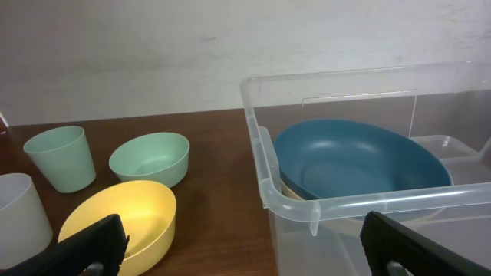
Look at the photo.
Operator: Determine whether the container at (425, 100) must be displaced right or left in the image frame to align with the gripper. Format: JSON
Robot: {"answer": "left"}
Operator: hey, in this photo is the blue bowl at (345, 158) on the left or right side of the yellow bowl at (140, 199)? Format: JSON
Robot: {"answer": "right"}
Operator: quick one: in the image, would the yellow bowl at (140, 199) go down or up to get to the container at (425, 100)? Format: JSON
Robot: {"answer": "up"}
